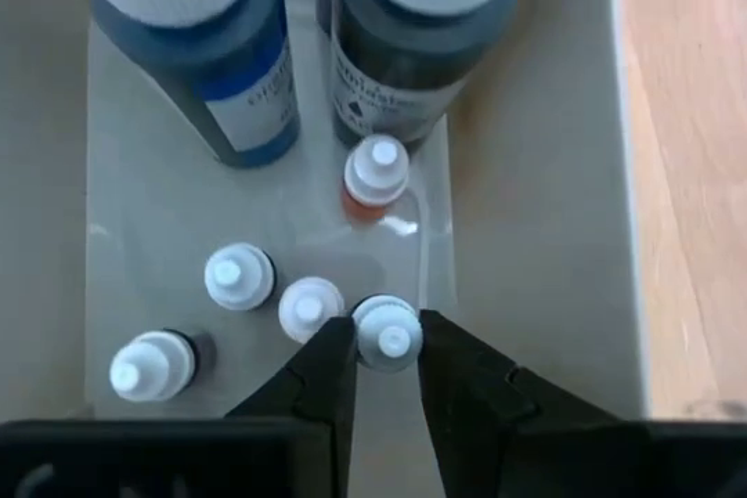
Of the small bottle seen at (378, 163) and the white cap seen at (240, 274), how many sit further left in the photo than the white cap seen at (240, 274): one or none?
none

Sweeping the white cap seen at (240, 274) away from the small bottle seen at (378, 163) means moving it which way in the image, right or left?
left

